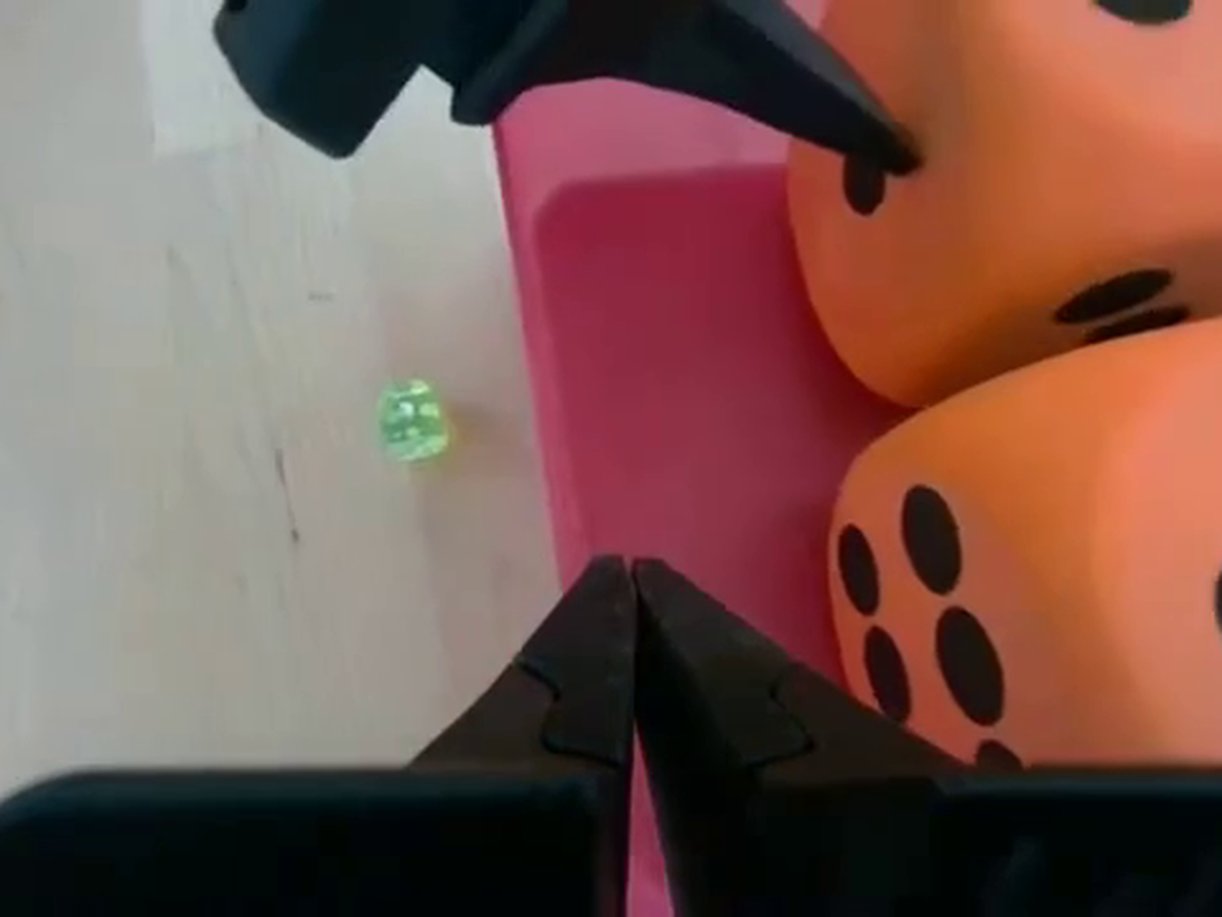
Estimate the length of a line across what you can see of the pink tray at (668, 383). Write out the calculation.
Real size ≈ 7.0 cm
Edges: (535, 403), (835, 360)
Apparent size = sqrt((835 - 535)^2 + (403 - 360)^2) = 303 px
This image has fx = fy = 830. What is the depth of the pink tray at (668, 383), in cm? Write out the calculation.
Depth = focal length * real size / apparent size = 830 * 7.0 / 303 = 19.2 cm
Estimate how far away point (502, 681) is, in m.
0.072
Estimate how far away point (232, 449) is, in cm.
18.3
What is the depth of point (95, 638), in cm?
17.0
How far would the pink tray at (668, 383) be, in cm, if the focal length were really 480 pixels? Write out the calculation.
Depth = focal length * real size / apparent size = 480 * 7.0 / 303 = 11.1 cm
